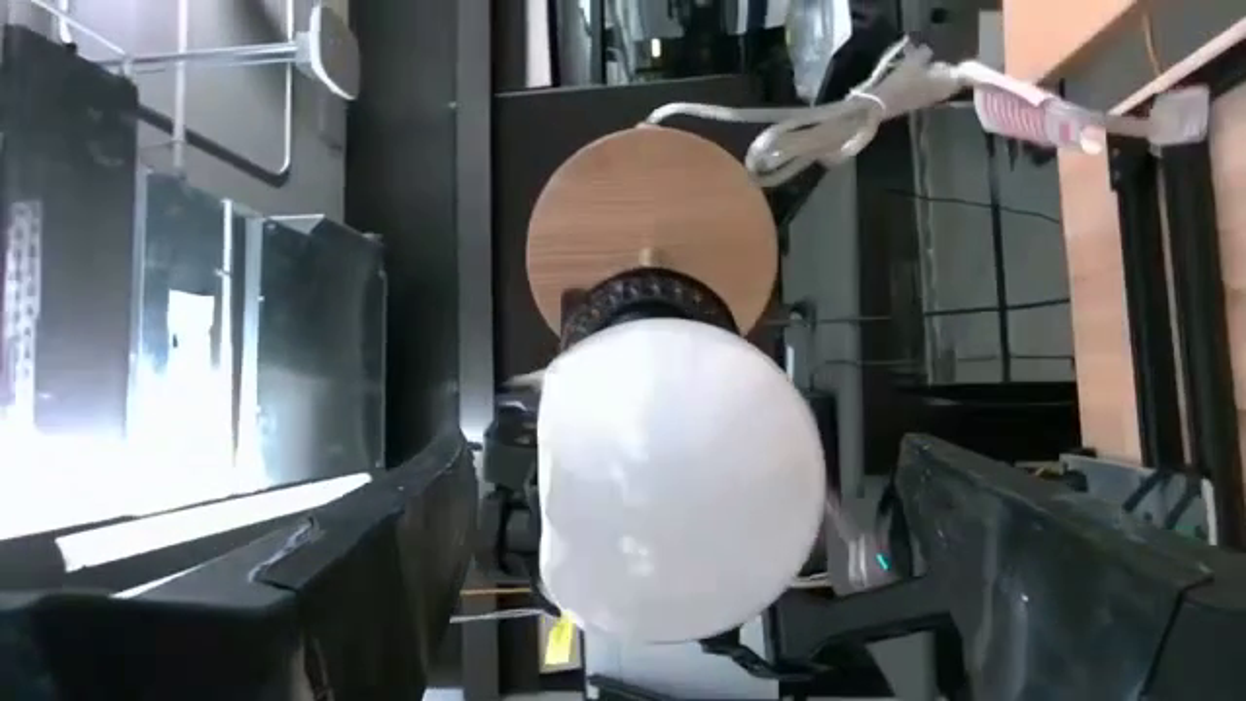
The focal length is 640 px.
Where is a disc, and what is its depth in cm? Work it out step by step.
Location: (653, 211)
Opposite edges: (528, 228), (775, 228)
Size in the image = 775 - 528 = 247 px
True size ~ 13.7 cm
Distance from the camera = focal length * true size / size in the image = 640 * 13.7 / 247 = 35.5 cm
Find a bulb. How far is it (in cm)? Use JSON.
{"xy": [678, 478], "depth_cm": 11.7}
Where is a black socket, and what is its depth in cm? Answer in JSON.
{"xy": [653, 304], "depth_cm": 33.8}
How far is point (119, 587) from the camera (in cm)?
124.7
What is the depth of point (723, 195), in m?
0.343
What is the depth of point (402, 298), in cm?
338.3
